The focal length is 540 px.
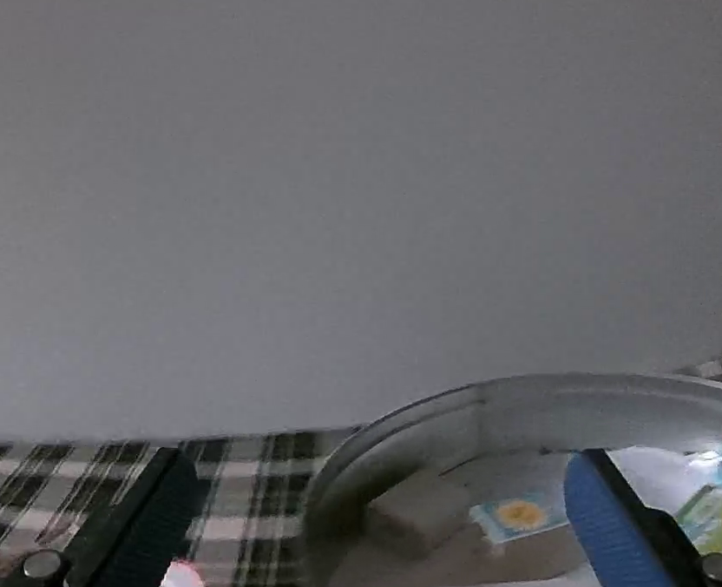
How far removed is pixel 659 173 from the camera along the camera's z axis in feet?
1.28

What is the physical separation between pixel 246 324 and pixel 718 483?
13.08 inches

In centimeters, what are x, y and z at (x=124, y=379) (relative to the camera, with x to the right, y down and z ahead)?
(-19.0, 6.8, 39.5)

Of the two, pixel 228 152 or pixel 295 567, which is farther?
pixel 228 152

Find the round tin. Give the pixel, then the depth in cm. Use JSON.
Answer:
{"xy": [615, 398], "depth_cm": 30.1}

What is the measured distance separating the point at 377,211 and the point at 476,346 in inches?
5.16

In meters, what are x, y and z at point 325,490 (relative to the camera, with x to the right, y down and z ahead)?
(-0.016, 0.089, 0.232)

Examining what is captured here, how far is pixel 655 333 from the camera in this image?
1.395 ft

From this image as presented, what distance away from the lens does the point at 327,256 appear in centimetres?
38.7

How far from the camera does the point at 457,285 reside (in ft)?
1.31

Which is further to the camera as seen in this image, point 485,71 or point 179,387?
point 179,387

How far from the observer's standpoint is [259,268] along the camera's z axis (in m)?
0.39

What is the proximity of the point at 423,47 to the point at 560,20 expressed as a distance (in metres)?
0.11

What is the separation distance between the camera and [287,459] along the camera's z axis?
0.37 metres

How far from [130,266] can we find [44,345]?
107mm

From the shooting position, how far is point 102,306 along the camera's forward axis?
1.256 ft

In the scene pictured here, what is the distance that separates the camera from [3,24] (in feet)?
1.07

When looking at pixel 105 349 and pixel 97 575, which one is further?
pixel 105 349
